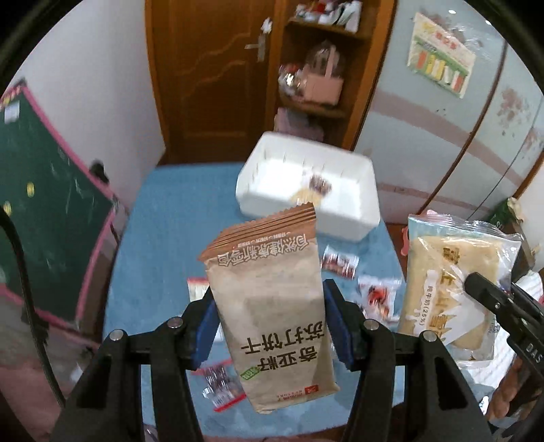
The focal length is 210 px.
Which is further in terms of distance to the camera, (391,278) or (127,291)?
(391,278)

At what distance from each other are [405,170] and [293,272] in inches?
49.22

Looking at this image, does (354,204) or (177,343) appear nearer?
(177,343)

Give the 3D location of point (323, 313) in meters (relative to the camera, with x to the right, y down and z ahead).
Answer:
(0.027, 0.043, 0.098)

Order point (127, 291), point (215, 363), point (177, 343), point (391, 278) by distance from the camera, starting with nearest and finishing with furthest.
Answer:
point (177, 343) → point (215, 363) → point (127, 291) → point (391, 278)

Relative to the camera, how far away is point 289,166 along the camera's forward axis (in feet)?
1.976

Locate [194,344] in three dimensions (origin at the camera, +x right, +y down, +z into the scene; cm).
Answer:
(-2.8, 4.3, 6.5)

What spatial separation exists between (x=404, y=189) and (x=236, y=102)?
1320mm

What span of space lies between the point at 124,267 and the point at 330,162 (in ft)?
2.010

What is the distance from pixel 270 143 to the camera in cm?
58.2

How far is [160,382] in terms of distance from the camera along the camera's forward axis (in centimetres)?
4.3

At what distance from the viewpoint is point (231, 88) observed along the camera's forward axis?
1.226 meters

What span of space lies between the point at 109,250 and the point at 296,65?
161.4 centimetres

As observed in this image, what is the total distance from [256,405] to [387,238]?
0.502 metres

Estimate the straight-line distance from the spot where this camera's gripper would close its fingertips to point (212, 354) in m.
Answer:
0.275

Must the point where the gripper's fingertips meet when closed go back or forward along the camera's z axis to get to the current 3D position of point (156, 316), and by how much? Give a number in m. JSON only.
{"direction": "forward", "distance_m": 0.201}

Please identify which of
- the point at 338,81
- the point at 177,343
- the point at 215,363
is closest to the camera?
the point at 177,343

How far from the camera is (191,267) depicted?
40.0 cm

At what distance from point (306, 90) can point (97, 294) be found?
154.4 cm

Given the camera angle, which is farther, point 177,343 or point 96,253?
point 96,253

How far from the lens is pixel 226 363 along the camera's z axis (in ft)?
0.984

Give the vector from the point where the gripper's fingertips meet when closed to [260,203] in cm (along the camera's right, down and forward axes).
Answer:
(-2.2, -9.0, 31.8)

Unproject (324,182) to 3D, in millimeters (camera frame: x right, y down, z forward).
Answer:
(147, -129, 549)

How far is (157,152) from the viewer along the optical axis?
1456 millimetres

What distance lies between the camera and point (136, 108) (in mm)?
1003

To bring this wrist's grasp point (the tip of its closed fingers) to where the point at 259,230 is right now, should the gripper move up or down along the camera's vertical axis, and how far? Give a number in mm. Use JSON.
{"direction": "up", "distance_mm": 34}

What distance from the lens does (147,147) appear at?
1282 mm
